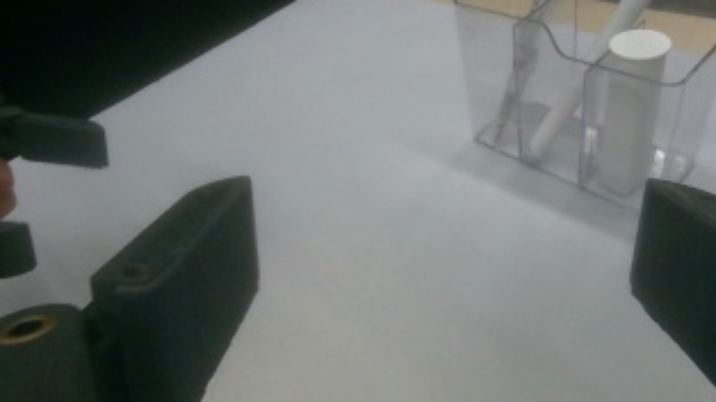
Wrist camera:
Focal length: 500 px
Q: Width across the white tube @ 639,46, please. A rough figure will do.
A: 2cm.
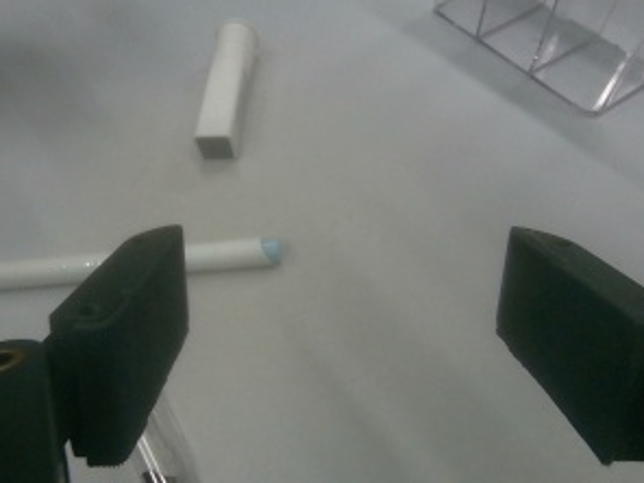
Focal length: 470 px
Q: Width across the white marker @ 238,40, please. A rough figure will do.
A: 2cm.
